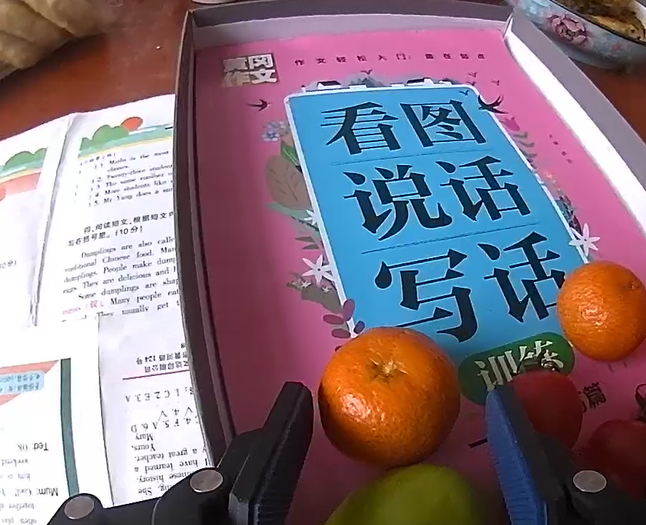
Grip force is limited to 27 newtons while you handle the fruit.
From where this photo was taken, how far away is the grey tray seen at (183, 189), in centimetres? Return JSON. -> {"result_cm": 16}
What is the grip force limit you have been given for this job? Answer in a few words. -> 27 newtons
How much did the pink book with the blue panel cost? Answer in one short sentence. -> I can't tell from the photo how much the book cost.
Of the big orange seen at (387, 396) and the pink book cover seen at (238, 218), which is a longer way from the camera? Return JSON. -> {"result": "pink book cover"}
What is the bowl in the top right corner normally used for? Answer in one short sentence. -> It is normally used for holding or serving food.
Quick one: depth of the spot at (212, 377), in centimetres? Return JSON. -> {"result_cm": 13}
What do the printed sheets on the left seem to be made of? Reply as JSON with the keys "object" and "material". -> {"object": "printed sheets", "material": "paper"}
